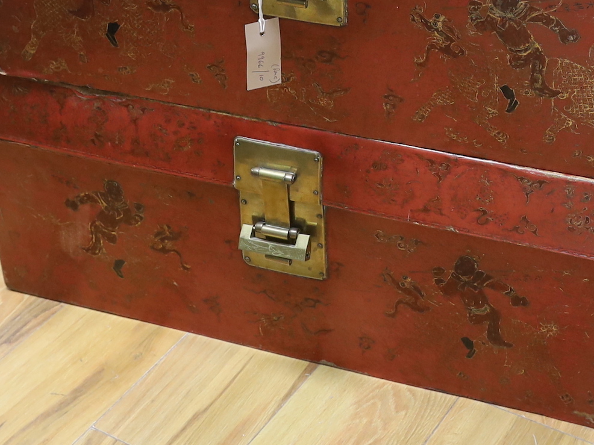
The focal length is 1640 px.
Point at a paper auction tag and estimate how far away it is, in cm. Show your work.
Position in the image: (263, 53)
Edges: (262, 87), (267, 18)
Span in pixels = √((267 - 262)² + (87 - 18)²) = 69 px
Real span ≈ 6.5 cm
Depth = focal length × real span / span in pixels = 1640 × 6.5 / 69 = 154.5 cm
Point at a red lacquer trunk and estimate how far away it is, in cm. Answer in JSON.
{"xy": [393, 92], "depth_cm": 153.5}
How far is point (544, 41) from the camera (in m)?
1.46
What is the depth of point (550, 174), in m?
1.51
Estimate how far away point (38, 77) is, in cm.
165.9
